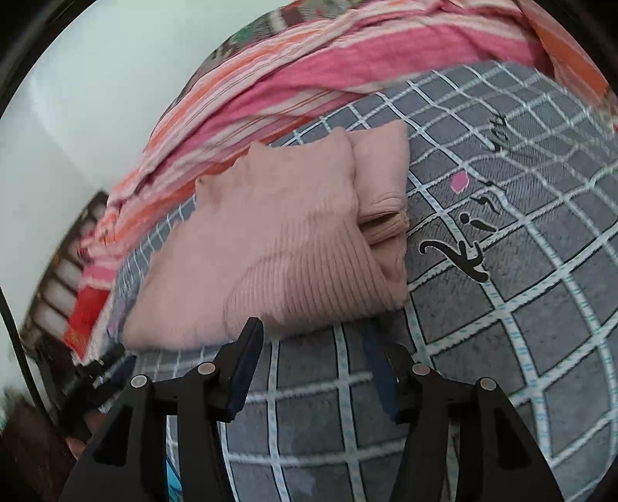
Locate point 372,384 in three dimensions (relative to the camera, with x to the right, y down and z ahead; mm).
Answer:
(27, 55, 97)

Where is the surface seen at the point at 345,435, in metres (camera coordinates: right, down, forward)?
(0.015, 0.078, 0.087)

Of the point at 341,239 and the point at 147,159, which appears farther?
the point at 147,159

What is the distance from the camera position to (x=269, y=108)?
0.310m

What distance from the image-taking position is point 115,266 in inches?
26.71

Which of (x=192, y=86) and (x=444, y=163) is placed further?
(x=192, y=86)

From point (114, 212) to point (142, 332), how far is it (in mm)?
750

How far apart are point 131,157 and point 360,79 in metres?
1.022

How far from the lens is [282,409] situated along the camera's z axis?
0.111m

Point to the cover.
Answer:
(521,270)

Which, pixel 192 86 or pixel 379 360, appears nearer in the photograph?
pixel 379 360

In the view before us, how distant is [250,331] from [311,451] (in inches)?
2.66

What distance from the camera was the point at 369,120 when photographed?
245 mm

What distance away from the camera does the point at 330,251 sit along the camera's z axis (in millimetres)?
113

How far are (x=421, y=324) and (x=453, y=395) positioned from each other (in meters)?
0.043

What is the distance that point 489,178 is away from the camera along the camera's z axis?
0.128 m

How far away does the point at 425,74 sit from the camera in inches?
8.31

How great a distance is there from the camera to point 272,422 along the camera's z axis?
10.9 centimetres
